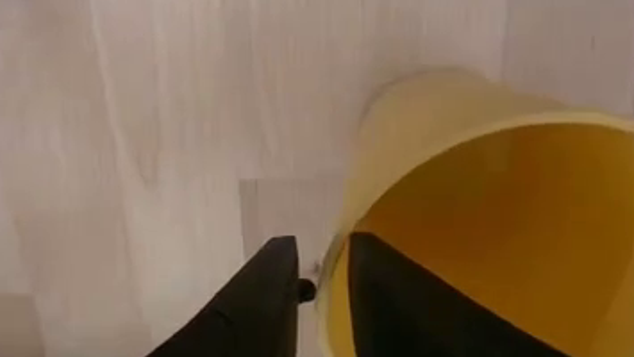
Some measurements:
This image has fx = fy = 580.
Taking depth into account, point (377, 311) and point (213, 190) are 153 mm apart.
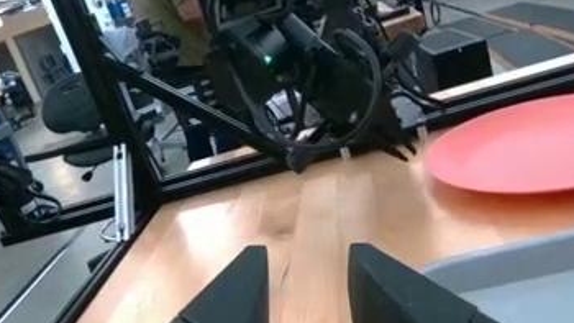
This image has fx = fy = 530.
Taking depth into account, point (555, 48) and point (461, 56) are 1493 mm apart.
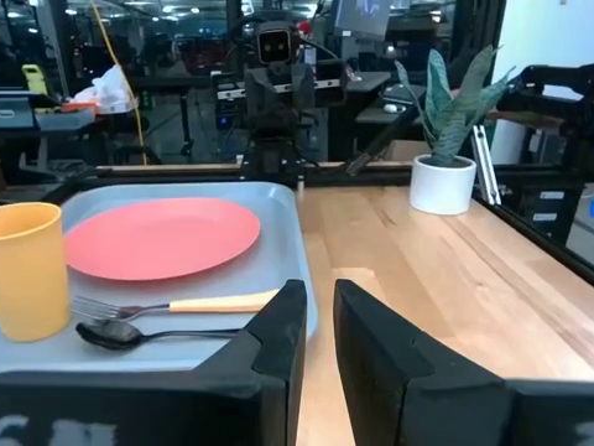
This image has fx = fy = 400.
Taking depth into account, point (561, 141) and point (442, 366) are 928 mm apart.
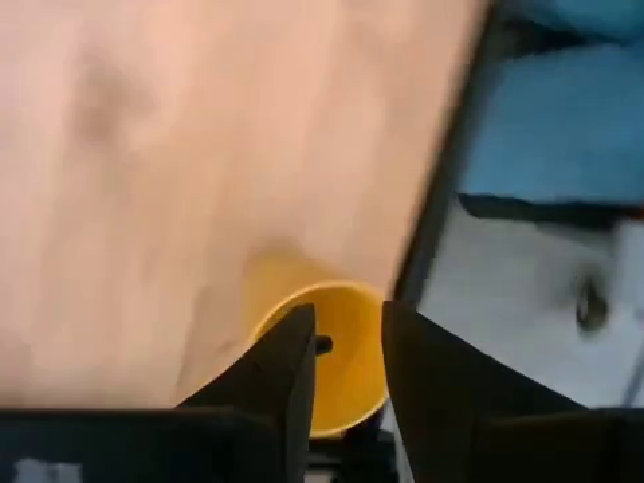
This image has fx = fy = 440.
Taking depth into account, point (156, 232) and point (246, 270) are 66 mm apart.
